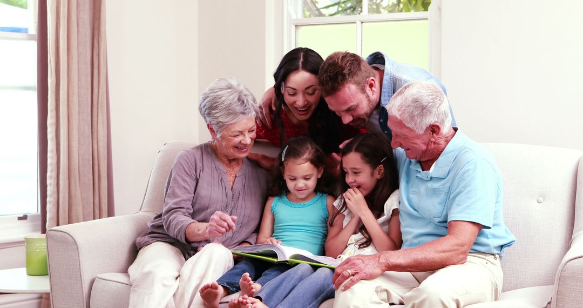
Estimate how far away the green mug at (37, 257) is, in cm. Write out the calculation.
Endpoints: (35, 235), (37, 276)
True size ≈ 16.9 cm
Apparent size = √((37 − 35)² + (276 − 235)²) = 41 px
Focal length ≈ 560 px
Distance from the camera = focal length × true size ÷ apparent size = 560 × 16.9 ÷ 41 = 230.8 cm
